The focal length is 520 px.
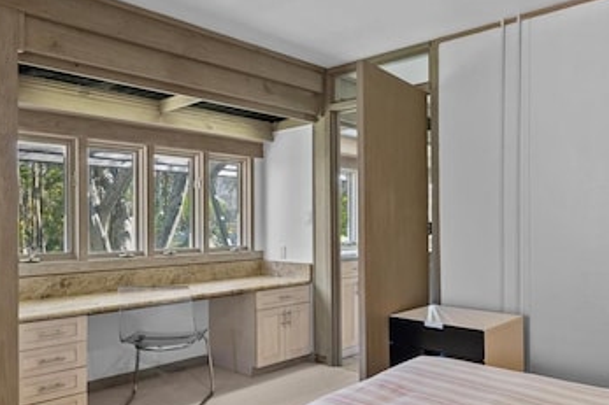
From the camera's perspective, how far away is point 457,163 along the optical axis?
361 cm

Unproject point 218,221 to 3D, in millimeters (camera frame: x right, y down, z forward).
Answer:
(-814, 187, 4986)

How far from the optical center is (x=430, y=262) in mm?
3719

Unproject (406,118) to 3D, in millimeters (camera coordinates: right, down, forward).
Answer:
(685, -564, 3531)

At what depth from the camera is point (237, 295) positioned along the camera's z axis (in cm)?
430

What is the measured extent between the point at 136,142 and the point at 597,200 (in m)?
3.39

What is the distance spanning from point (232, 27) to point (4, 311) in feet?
7.24

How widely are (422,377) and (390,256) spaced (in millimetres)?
1232

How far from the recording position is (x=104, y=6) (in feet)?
10.1

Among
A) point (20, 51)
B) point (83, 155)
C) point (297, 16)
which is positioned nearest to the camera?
point (20, 51)

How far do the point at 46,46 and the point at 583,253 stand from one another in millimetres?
3233

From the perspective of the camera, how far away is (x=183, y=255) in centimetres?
463

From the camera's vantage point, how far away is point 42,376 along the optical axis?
3013mm

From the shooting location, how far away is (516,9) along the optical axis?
3238mm

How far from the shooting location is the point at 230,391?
12.7 feet

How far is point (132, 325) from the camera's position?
3.62 metres

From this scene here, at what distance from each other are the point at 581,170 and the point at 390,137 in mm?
1140

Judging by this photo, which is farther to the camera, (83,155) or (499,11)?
(83,155)

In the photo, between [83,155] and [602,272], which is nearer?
[602,272]

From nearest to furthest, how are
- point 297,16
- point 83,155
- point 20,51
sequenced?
point 20,51, point 297,16, point 83,155

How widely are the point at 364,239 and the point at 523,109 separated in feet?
4.39

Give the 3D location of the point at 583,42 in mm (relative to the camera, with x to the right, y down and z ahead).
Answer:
(1627, -929, 3051)

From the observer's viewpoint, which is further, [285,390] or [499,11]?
[285,390]
